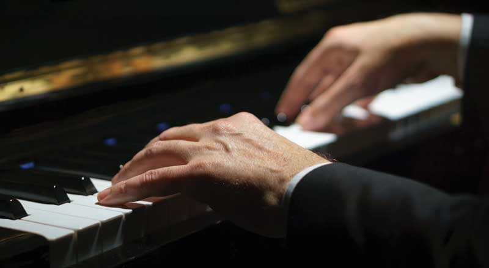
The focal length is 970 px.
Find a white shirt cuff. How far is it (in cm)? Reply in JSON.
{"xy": [464, 41], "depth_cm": 94.9}
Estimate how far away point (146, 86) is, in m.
0.861
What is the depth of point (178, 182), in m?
0.645
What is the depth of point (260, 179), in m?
0.642
